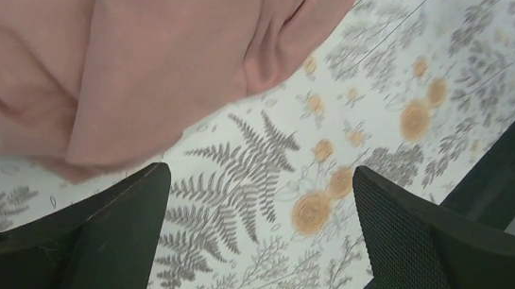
side offset from the gripper to the fabric at <125, 16> (centimeters; count right as positive)	-6.4
the fabric at <125, 16> along-axis offset from fingertips (centimeters)	7.1
